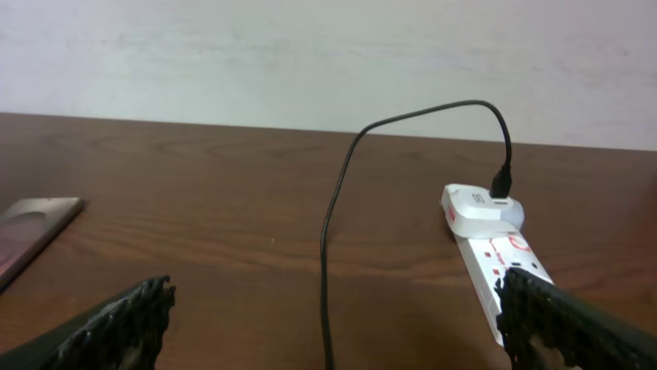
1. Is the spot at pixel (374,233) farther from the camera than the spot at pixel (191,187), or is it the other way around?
the spot at pixel (191,187)
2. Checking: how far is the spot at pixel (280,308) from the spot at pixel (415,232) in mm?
174 mm
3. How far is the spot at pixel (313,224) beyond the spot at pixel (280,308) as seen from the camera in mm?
99 mm
